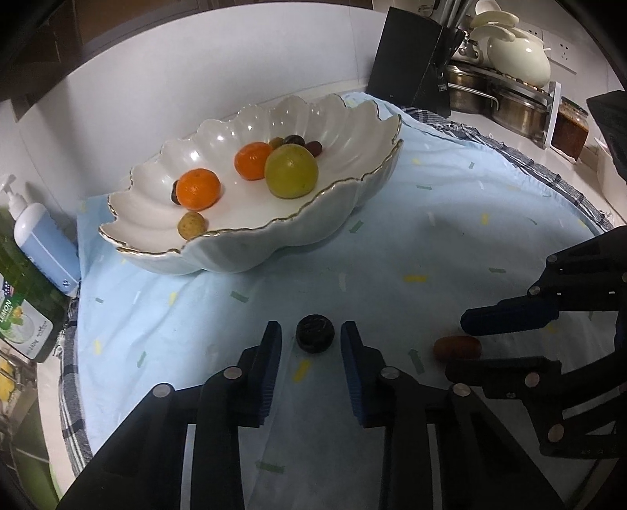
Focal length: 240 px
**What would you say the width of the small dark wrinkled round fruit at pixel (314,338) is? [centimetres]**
I'd say 2.1 centimetres.

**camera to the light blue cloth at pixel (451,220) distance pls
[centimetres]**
17.8 centimetres.

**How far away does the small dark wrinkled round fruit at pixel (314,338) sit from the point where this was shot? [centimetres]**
It's roughly 12.8 centimetres from the lens.

